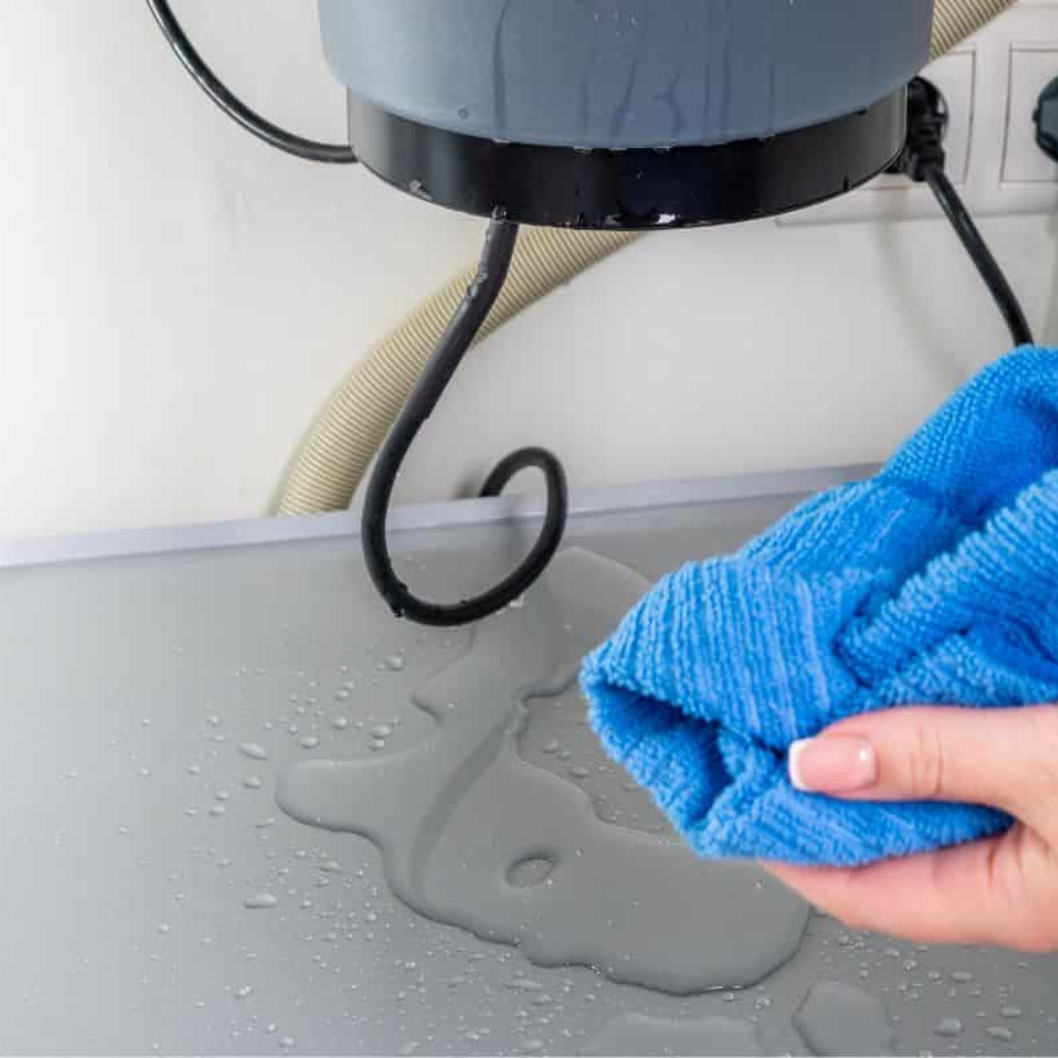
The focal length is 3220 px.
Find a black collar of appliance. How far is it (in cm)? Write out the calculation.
Location: (628, 172)
Opposite edges: (361, 163), (894, 158)
Size in the image = sqrt((894 - 361)**2 + (163 - 158)**2) = 533 px
Real size ~ 15.2 cm
Depth = focal length * real size / size in the image = 3220 * 15.2 / 533 = 91.8 cm
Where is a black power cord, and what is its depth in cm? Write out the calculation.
Location: (499, 472)
Opposite edges: (442, 624), (495, 216)
Size in the image = sqrt((495 - 442)**2 + (624 - 216)**2) = 411 px
Real size ~ 16.1 cm
Depth = focal length * real size / size in the image = 3220 * 16.1 / 411 = 126.1 cm
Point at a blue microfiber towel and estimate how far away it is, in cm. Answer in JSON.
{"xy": [989, 599], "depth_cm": 85.1}
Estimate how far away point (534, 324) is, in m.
1.346
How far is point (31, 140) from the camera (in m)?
1.275
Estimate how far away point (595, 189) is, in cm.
91.3
